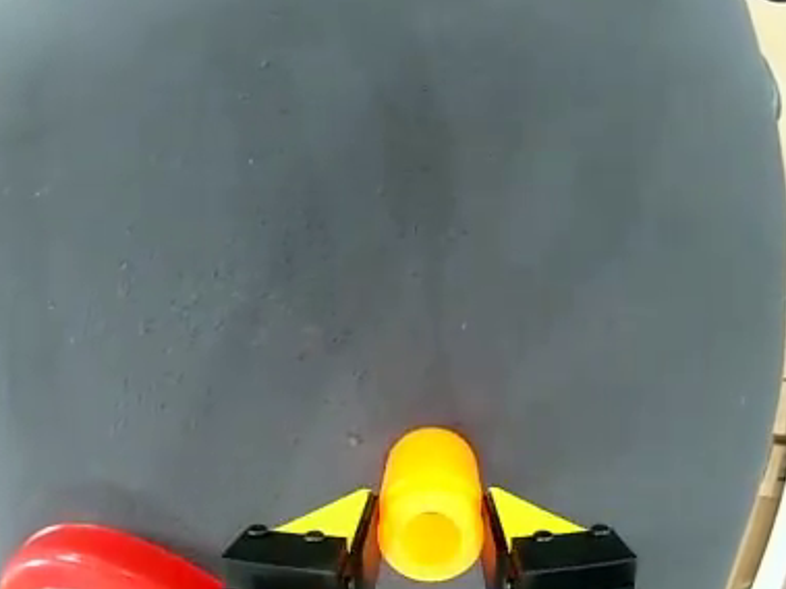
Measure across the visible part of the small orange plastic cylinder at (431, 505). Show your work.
Real span ≈ 2.2 cm
Edges: (380, 505), (480, 505)
Apparent span = 480 - 380 = 100 px
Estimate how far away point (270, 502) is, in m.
0.137
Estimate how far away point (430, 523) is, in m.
0.088
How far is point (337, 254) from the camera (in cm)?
14.0
